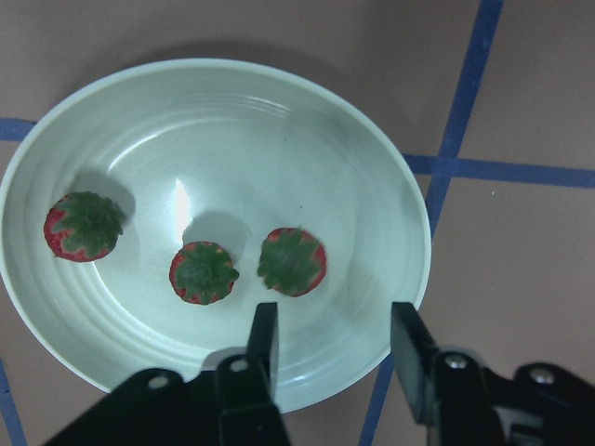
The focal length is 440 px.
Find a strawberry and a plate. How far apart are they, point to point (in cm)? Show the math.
Strawberry: at (84, 223), depth ≈ 18.3 cm
Plate: at (224, 152), depth ≈ 19.2 cm
Gap across the image ≈ 6.5 cm
Depth gap = 19.2 − 18.3 = 0.9 cm
Distance = √(gap across the image² + depth gap²) = √(6.5² + 0.9²) = 6.6 cm
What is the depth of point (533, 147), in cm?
20.9
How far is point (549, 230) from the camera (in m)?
0.233
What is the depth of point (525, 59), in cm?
18.9
